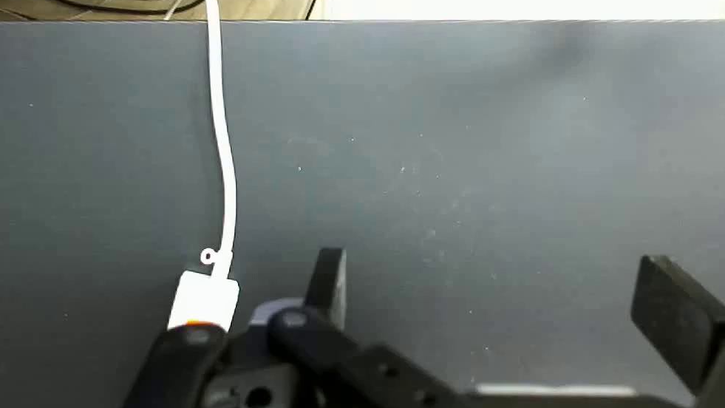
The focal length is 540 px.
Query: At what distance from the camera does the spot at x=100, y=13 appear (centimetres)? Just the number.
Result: 125.8
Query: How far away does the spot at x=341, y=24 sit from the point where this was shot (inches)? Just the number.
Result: 19.0
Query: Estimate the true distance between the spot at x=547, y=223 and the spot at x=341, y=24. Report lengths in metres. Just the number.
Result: 0.293
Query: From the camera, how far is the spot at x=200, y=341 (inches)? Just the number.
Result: 4.2
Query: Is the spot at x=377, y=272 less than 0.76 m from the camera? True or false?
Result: True.
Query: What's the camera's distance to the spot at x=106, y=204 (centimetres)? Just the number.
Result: 46.8
